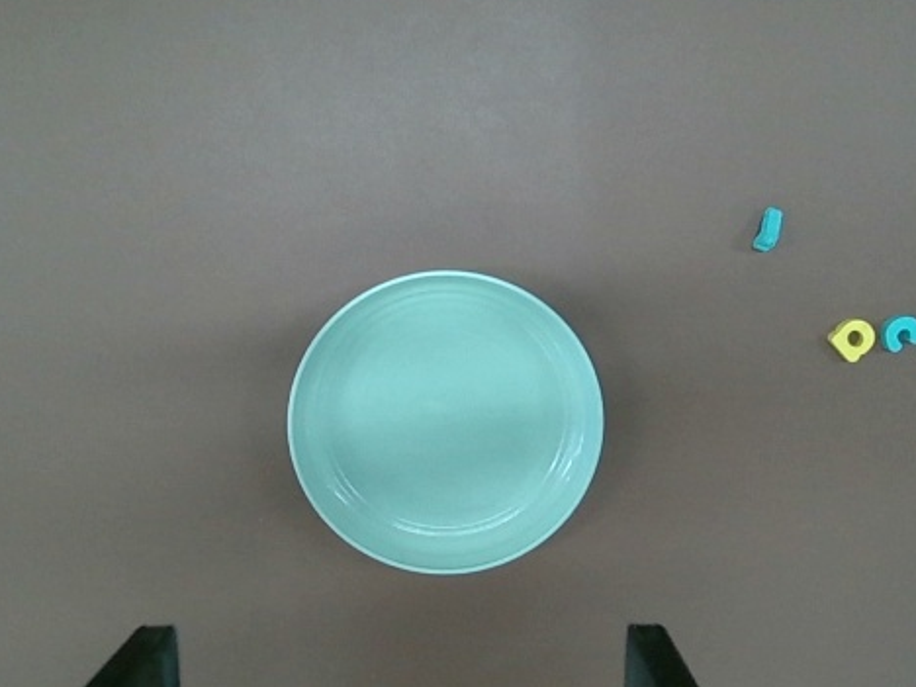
If the end effector travels 410 millimeters straight along where it's pointed, does it stop short of the empty green plate at (447, 421)?
1. Yes 2. No
2.
